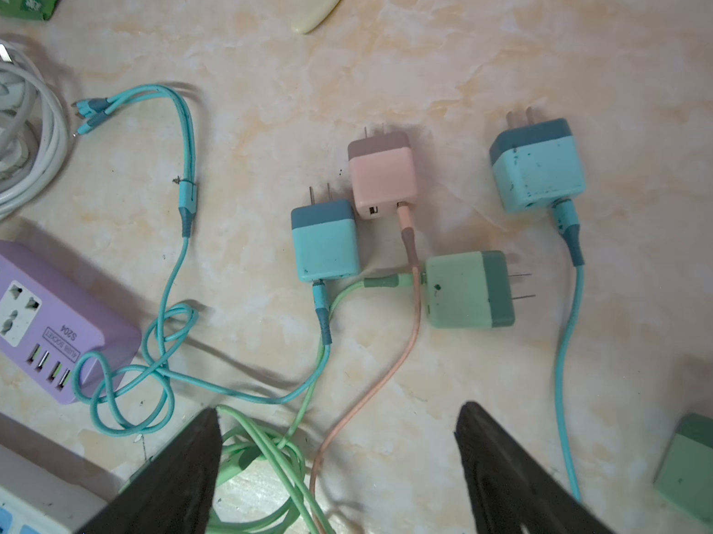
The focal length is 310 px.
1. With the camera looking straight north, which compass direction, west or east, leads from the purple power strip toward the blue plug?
East
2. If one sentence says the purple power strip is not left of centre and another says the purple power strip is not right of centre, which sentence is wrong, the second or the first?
The first
